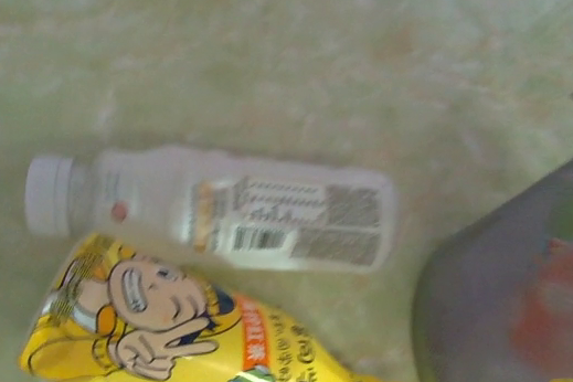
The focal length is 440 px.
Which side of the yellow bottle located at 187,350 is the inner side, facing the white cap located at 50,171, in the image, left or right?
left
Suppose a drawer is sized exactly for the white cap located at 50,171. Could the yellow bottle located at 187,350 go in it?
no
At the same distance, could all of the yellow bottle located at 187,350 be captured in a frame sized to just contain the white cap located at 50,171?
no
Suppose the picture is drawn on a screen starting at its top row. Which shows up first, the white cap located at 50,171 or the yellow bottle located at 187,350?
the white cap
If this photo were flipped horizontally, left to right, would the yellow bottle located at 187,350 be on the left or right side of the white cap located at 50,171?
left
